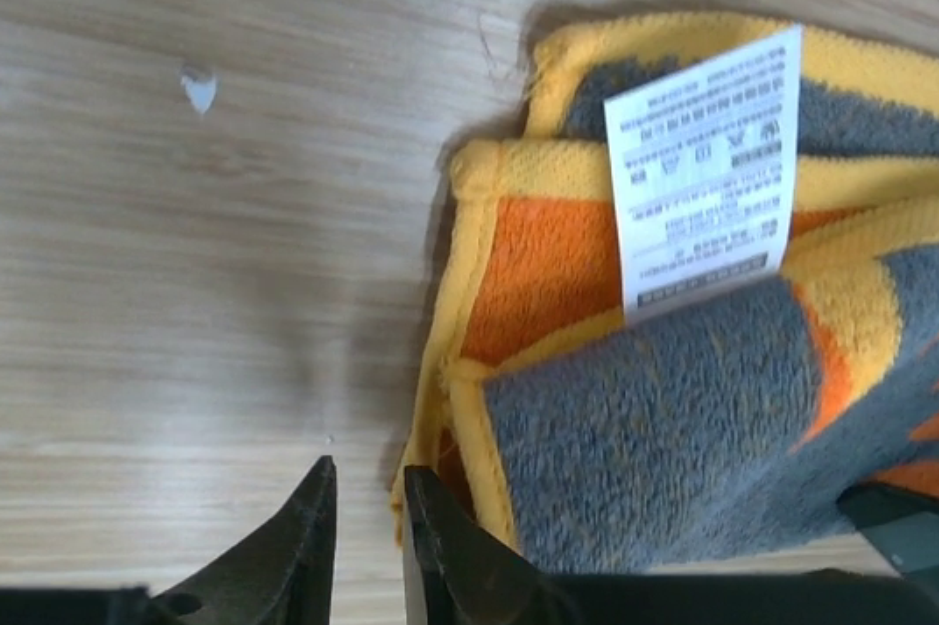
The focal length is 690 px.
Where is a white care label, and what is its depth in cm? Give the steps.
Position in the image: (699, 139)
Opposite edges: (614, 184), (793, 166)
Span in pixels = √((793 - 614)² + (184 - 166)²) = 180 px
Real span ≈ 3.1 cm
Distance from the camera = focal length × real span / span in pixels = 690 × 3.1 / 180 = 11.9 cm
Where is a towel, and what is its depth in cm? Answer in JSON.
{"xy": [529, 296], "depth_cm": 13.4}
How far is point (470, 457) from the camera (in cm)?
12.9
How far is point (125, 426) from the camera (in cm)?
14.3
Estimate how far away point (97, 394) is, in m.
0.135
